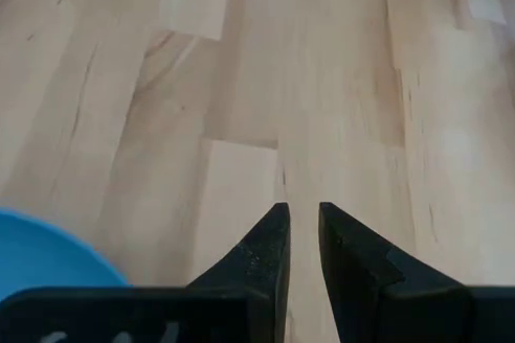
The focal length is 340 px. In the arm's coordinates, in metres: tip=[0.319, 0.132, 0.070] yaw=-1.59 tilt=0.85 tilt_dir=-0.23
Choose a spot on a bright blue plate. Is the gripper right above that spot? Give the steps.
Bright blue plate: at (8, 253)
Where the gripper would land: (260, 260)
Offset right in the picture ≈ -0.113 m
Offset up in the picture ≈ -0.004 m
Picture right, in the arm's axes = (cos(yaw), sin(yaw)) = (cos(-1.59), sin(-1.59)) = (-0.019, -1.000)
Picture up, in the arm's axes = (-sin(yaw), cos(yaw)) = (1.000, -0.019)
Move = offset right × picture right + offset up × picture up = -0.113 × (-0.019, -1.000) + (-0.004) × (1.000, -0.019) = (-0.002, 0.113) m
Goal = tip + move = (0.319, 0.132) + (-0.002, 0.113) = (0.317, 0.245) m
Length of the move = √((-0.002)² + 0.113²) = 0.113 m
Lined up (within 0.02 m)? 0.113 ≥ 0.02, so no
